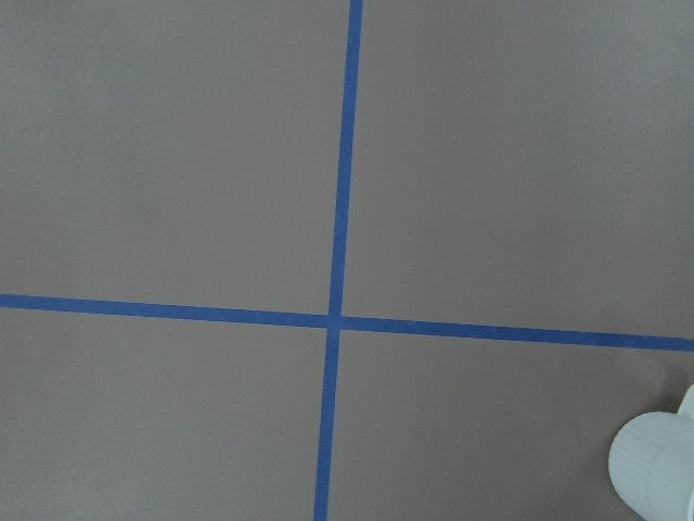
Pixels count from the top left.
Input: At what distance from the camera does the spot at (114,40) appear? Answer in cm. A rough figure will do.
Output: From the lens, the spot at (114,40) is about 39 cm away.
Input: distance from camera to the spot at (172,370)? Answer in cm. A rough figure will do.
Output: The image puts the spot at (172,370) at a depth of 38 cm.
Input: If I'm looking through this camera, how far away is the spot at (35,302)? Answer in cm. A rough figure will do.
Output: In this image, the depth of the spot at (35,302) is roughly 38 cm.
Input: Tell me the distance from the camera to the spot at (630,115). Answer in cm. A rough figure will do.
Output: Looking through the camera, the spot at (630,115) is about 39 cm away.
